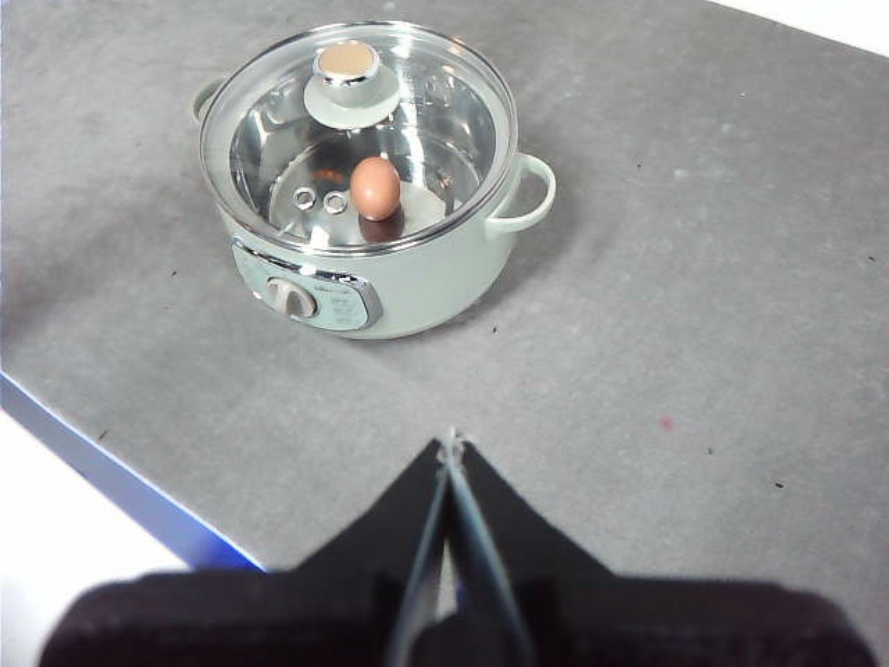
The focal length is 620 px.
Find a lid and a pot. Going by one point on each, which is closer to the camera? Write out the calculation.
Lid: pixel (432, 117), depth ≈ 52.9 cm
Pot: pixel (418, 285), depth ≈ 45.7 cm
Depths: 45.7 < 52.9
Closer: pot
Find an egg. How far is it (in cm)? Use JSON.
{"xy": [377, 188], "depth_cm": 49.9}
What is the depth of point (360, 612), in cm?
5.3
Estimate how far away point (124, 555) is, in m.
0.46
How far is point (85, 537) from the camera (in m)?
0.46
